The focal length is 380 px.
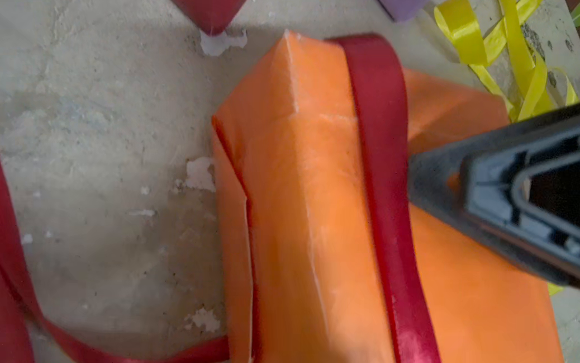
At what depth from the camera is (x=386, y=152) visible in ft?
0.418

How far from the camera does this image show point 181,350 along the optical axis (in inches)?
6.02

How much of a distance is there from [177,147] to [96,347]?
8.6 centimetres

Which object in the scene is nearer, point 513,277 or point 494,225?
point 494,225

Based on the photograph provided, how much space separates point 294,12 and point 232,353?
0.629ft

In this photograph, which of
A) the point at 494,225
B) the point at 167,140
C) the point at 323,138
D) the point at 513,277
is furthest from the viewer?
the point at 167,140

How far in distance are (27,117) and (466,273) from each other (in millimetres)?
177

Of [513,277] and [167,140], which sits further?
[167,140]

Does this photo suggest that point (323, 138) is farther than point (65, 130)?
No

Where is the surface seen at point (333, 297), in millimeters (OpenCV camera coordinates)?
(13, 31, 105)

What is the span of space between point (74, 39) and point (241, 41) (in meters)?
0.082

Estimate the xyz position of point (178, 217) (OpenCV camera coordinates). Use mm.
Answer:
(-49, 16, 169)

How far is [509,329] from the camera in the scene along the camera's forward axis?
5.51 inches

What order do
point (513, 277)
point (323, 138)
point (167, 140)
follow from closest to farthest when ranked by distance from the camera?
point (323, 138) → point (513, 277) → point (167, 140)

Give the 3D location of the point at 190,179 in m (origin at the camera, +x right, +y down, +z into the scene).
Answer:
(-0.046, 0.000, 0.178)

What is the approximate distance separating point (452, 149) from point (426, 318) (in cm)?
5.5

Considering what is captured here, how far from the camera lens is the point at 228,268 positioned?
155 mm

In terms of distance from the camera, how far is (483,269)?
0.465 feet

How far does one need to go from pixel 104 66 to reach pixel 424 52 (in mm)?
239

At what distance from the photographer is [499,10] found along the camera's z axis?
1.320ft

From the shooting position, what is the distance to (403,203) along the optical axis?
0.124m

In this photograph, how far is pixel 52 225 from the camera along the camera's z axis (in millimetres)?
144

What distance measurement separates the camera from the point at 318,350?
0.103 metres
